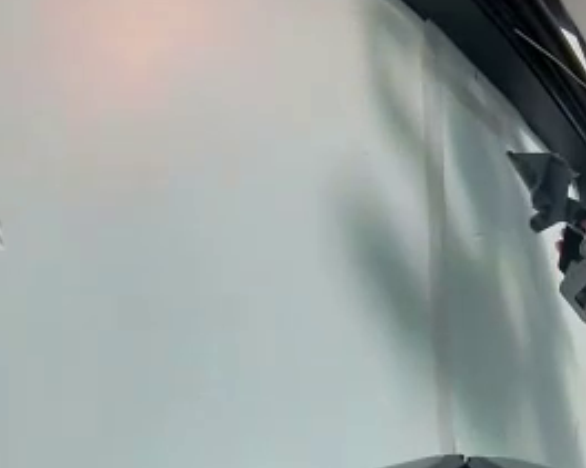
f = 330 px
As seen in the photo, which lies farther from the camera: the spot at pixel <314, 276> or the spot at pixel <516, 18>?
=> spot at pixel <516, 18>
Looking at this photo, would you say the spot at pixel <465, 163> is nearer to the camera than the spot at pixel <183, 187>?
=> No.
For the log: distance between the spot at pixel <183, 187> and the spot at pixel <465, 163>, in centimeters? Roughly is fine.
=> 24
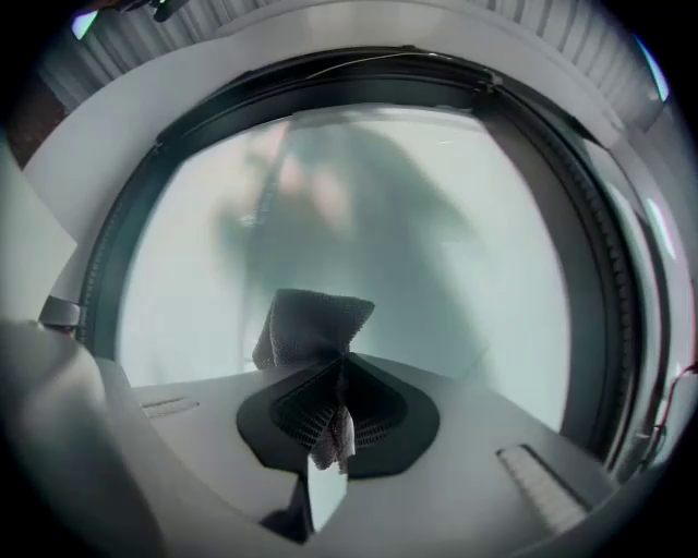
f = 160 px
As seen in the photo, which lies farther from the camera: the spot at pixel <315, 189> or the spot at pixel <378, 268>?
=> spot at pixel <315, 189>
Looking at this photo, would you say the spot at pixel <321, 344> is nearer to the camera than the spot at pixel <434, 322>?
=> Yes.
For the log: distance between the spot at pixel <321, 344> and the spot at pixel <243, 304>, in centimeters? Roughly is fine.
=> 11
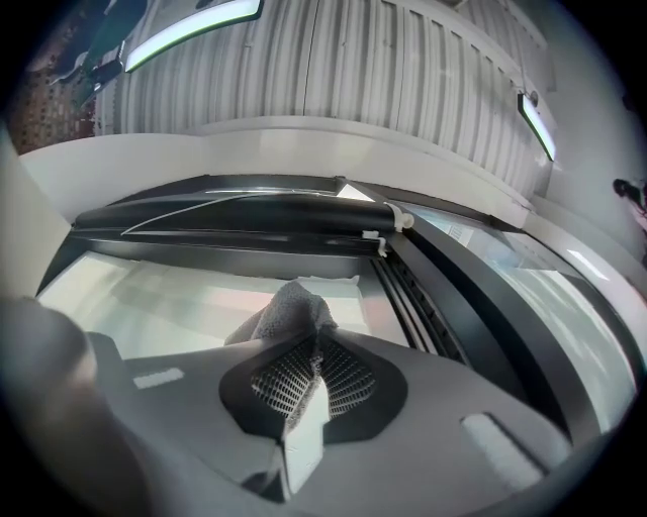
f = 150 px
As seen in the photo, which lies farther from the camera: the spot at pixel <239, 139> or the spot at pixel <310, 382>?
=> spot at pixel <239, 139>
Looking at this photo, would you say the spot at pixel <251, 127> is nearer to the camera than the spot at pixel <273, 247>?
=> No.
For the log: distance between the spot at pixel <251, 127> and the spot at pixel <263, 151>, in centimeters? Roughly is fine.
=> 19
